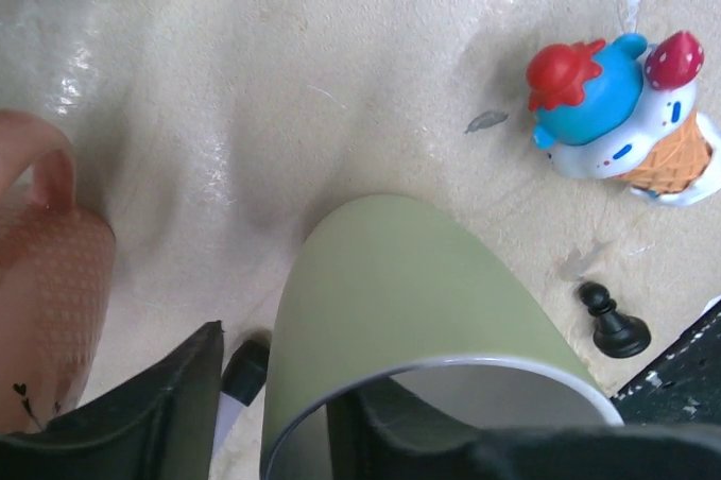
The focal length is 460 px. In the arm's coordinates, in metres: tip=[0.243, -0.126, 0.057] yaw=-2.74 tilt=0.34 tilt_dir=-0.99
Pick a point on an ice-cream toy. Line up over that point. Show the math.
Ice-cream toy: pixel (622, 130)
Spot straight below the gripper: (283, 261)
Error right in the image: about 0.097 m
Error up in the image: about 0.065 m
Image right, in the arm's axes = (cos(yaw), sin(yaw)) = (cos(-2.74), sin(-2.74)) = (-0.920, -0.391)
Image up, in the arm's axes = (-sin(yaw), cos(yaw)) = (0.391, -0.920)
Move = error right * image right + error up * image up = 0.097 * (-0.920, -0.391) + 0.065 * (0.391, -0.920) = (-0.064, -0.098) m
Goal = tip + move = (0.243, -0.126) + (-0.064, -0.098) = (0.179, -0.224) m
Length of the move = sqrt((-0.064)^2 + (-0.098)^2) = 0.117 m
Lined up before moving (within 0.02 m)? 0.117 >= 0.02, so no
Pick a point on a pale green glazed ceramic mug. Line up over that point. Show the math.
Pale green glazed ceramic mug: pixel (407, 307)
Spot straight below the gripper: (283, 261)
Error right in the image: about 0.033 m
Error up in the image: about 0.038 m (as if seen from straight overhead; perspective puts the point's pixel below the landing spot)
Image right, in the arm's axes = (cos(yaw), sin(yaw)) = (cos(-2.74), sin(-2.74)) = (-0.920, -0.391)
Image up, in the arm's axes = (-sin(yaw), cos(yaw)) = (0.391, -0.920)
Move = error right * image right + error up * image up = 0.033 * (-0.920, -0.391) + 0.038 * (0.391, -0.920) = (-0.016, -0.048) m
Goal = tip + move = (0.243, -0.126) + (-0.016, -0.048) = (0.227, -0.174) m
Length of the move = sqrt((-0.016)^2 + (-0.048)^2) = 0.051 m
Lined up before moving (within 0.02 m)? 0.051 >= 0.02, so no
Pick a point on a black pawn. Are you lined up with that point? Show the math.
Black pawn: pixel (622, 337)
Spot straight below the gripper: (283, 261)
Error right in the image: about 0.142 m
Error up in the image: about -0.023 m
Image right, in the arm's axes = (cos(yaw), sin(yaw)) = (cos(-2.74), sin(-2.74)) = (-0.920, -0.391)
Image up, in the arm's axes = (-sin(yaw), cos(yaw)) = (0.391, -0.920)
Move = error right * image right + error up * image up = 0.142 * (-0.920, -0.391) + (-0.023) * (0.391, -0.920) = (-0.140, -0.034) m
Goal = tip + move = (0.243, -0.126) + (-0.140, -0.034) = (0.103, -0.160) m
Length of the move = sqrt((-0.140)^2 + (-0.034)^2) = 0.144 m
Lined up (within 0.02 m)? 0.144 >= 0.02, so no
